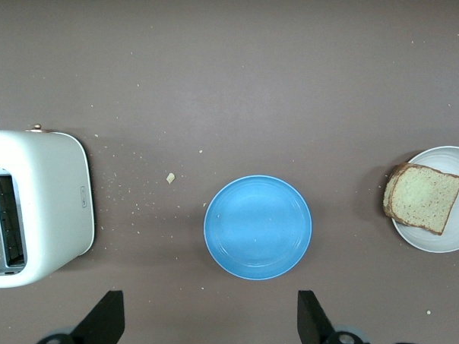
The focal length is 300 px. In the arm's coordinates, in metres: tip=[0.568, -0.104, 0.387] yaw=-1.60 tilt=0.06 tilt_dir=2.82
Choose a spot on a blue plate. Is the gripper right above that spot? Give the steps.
Blue plate: at (257, 219)
Spot straight below the gripper: (228, 189)
Gap right in the image ≈ 0.053 m
Gap up in the image ≈ -0.061 m
Image right, in the arm's axes = (cos(yaw), sin(yaw)) = (cos(-1.60), sin(-1.60)) = (-0.029, -1.000)
Image up, in the arm's axes = (-sin(yaw), cos(yaw)) = (1.000, -0.029)
Move = gap right × image right + gap up × image up = 0.053 × (-0.029, -1.000) + (-0.061) × (1.000, -0.029) = (-0.063, -0.051) m
Goal = tip + move = (0.568, -0.104) + (-0.063, -0.051) = (0.505, -0.155) m
Length of the move = √((-0.063)² + (-0.051)²) = 0.081 m
Lined up (within 0.02 m)? 0.081 ≥ 0.02, so no
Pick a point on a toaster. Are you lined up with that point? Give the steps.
Toaster: at (39, 219)
Spot straight below the gripper: (228, 189)
Gap right in the image ≈ -0.258 m
Gap up in the image ≈ -0.015 m
Image right, in the arm's axes = (cos(yaw), sin(yaw)) = (cos(-1.60), sin(-1.60)) = (-0.029, -1.000)
Image up, in the arm's axes = (-sin(yaw), cos(yaw)) = (1.000, -0.029)
Move = gap right × image right + gap up × image up = -0.258 × (-0.029, -1.000) + (-0.015) × (1.000, -0.029) = (-0.008, 0.258) m
Goal = tip + move = (0.568, -0.104) + (-0.008, 0.258) = (0.560, 0.154) m
Length of the move = √((-0.008)² + 0.258²) = 0.258 m
Lined up (within 0.02 m)? 0.258 ≥ 0.02, so no
